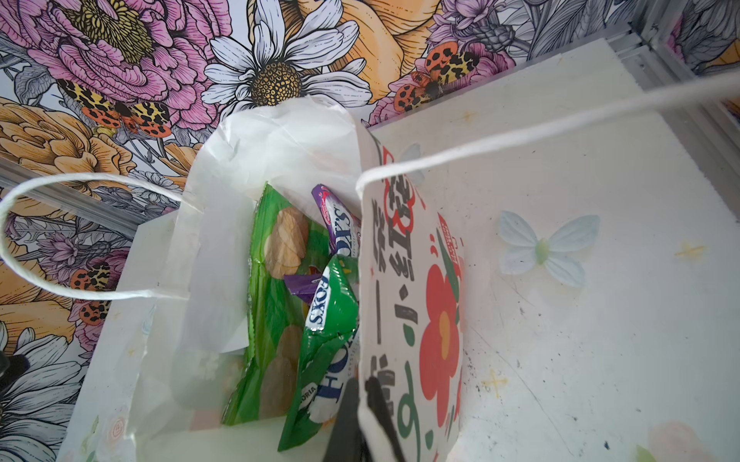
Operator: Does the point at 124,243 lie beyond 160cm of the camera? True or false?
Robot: False.
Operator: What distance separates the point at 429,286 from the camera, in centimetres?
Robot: 17cm.
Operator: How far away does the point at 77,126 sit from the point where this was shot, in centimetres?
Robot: 50cm.
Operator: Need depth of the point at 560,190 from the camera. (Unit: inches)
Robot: 13in.
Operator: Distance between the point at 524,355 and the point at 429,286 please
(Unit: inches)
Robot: 8in.
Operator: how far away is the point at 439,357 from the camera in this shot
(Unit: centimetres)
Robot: 17cm.
